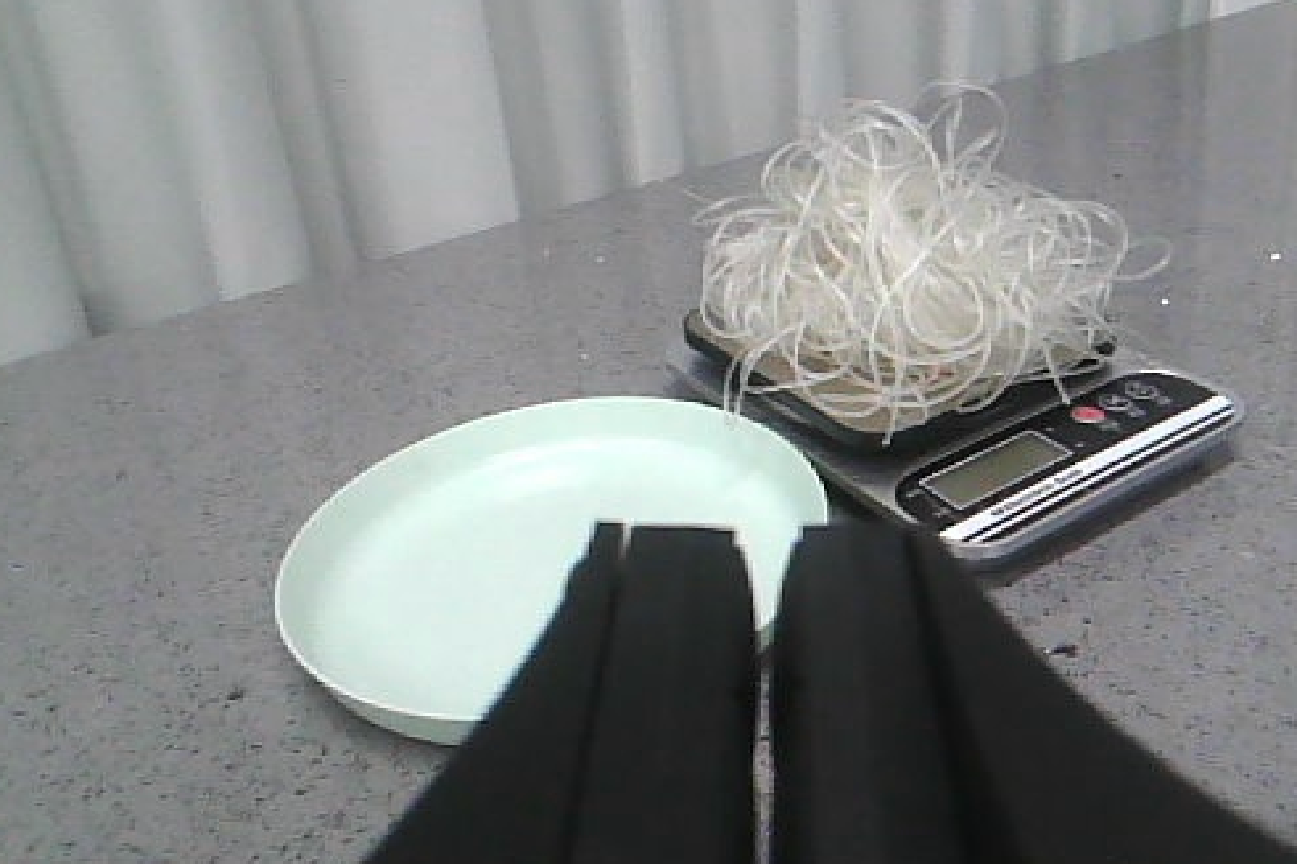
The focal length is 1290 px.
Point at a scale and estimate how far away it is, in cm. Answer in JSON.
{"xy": [1013, 474], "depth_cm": 44.8}
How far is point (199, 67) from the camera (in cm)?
67.7
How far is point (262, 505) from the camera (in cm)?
51.5
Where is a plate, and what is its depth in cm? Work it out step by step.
Location: (418, 582)
Edge pixels: (286, 643), (806, 463)
Span in the image = √((806 − 286)² + (643 − 463)²) = 550 px
True span ≈ 18.0 cm
Distance from the camera = focal length × true span ÷ span in the image = 1290 × 18.0 ÷ 550 = 42.2 cm
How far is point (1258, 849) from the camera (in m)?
0.069
